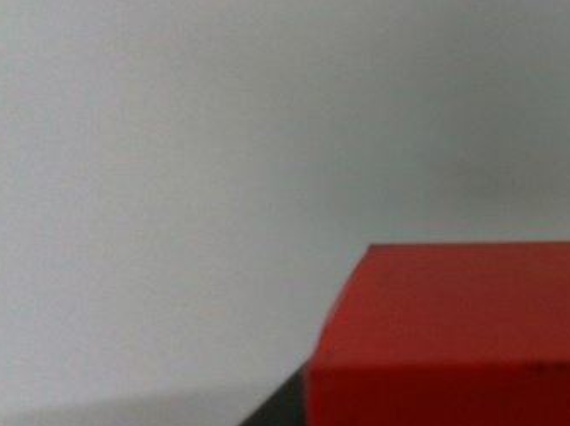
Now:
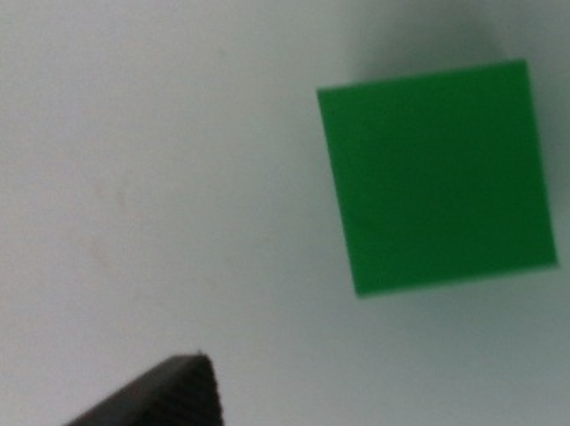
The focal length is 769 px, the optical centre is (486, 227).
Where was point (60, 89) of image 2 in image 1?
out of view
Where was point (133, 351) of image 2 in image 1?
out of view
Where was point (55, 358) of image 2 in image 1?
out of view
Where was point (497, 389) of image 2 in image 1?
out of view
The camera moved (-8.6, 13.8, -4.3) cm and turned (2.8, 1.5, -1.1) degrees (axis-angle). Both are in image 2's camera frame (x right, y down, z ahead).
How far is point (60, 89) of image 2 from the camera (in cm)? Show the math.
Same point in image 1: out of view, so can't triangulate
Depth by eye: about 22.0 cm
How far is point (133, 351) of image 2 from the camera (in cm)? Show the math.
Same point in image 1: out of view, so can't triangulate
Depth by eye: about 22.8 cm
